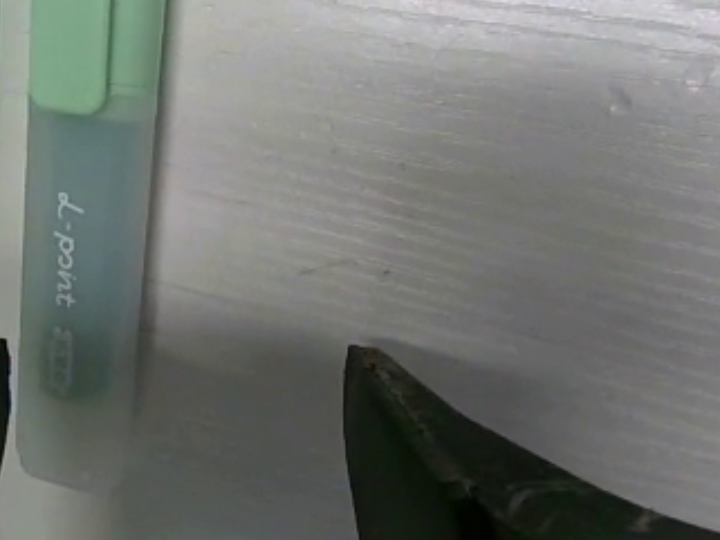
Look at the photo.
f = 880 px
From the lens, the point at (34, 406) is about 16.0 cm away.
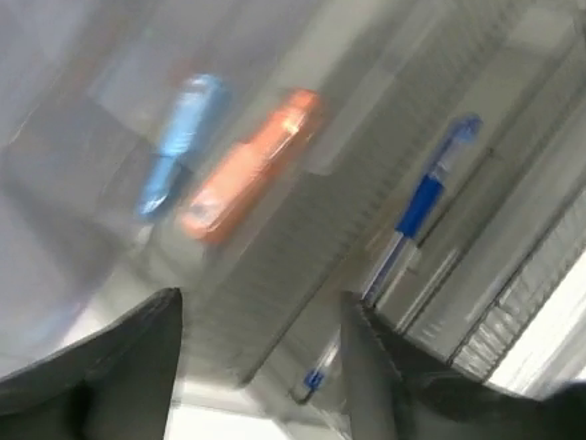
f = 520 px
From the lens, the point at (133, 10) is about 34.3 cm away.
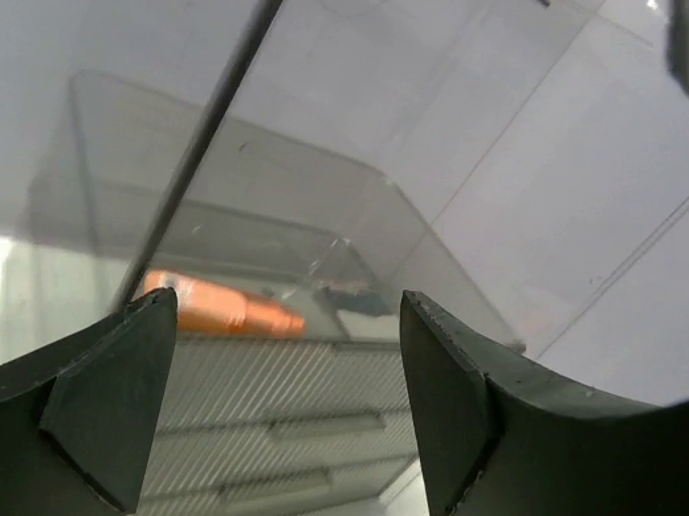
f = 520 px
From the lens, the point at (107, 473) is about 9.8 cm away.
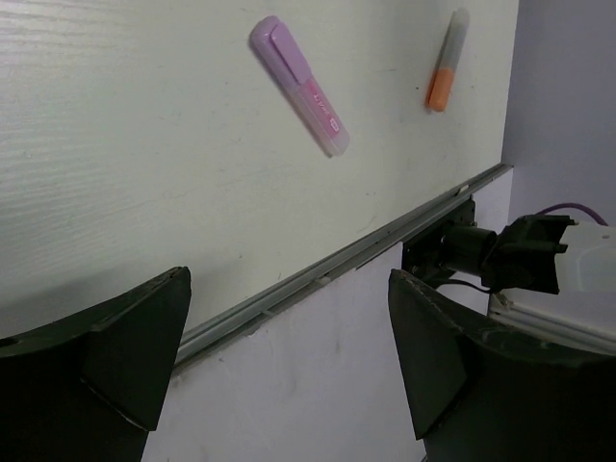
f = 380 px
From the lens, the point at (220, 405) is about 28.5 cm away.
